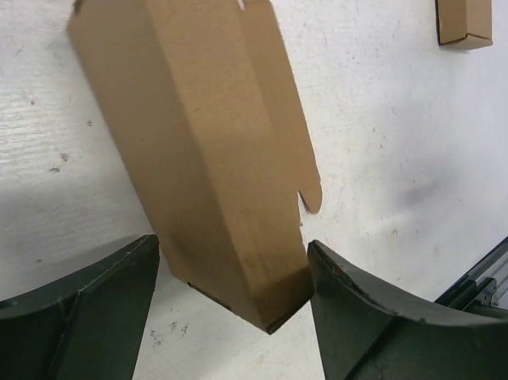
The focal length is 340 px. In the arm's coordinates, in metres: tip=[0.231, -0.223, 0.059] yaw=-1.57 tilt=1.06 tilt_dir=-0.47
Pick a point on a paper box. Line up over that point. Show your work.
Paper box: pixel (202, 153)
Spot straight below the gripper: (230, 245)
Gap right in the picture ≈ -0.034 m
Gap up in the picture ≈ 0.033 m
Picture right, in the arm's axes = (cos(yaw), sin(yaw)) = (cos(-1.57), sin(-1.57)) = (0.001, -1.000)
Picture up, in the arm's axes = (-sin(yaw), cos(yaw)) = (1.000, 0.001)
Move = gap right * picture right + gap up * picture up = -0.034 * (0.001, -1.000) + 0.033 * (1.000, 0.001) = (0.033, 0.034) m
Target = tip + move = (0.231, -0.223) + (0.033, 0.034) = (0.264, -0.189) m
Distance to move = sqrt(0.033^2 + 0.034^2) = 0.047 m
Lined up before moving (within 0.02 m)? 0.047 >= 0.02, so no
